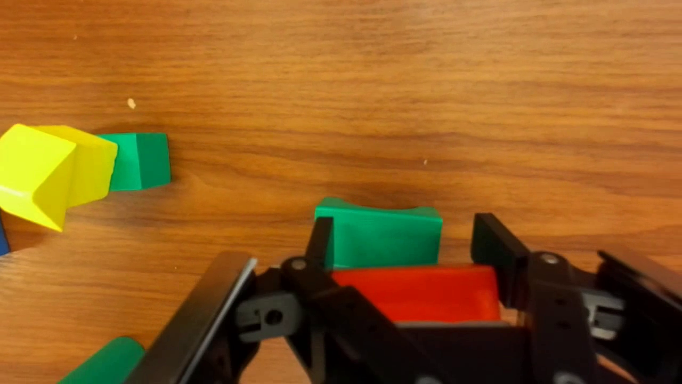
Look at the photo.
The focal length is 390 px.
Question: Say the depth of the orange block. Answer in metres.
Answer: approx. 0.140 metres

